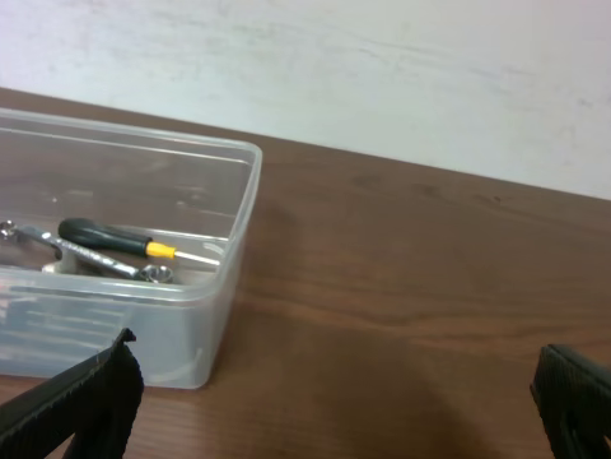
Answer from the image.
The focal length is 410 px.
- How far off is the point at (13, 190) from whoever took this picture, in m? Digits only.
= 0.396
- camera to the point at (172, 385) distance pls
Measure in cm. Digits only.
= 26.7
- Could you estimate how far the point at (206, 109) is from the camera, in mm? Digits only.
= 589
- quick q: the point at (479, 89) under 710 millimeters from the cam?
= yes
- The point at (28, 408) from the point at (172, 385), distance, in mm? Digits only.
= 213
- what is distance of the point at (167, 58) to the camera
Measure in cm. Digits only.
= 56.0
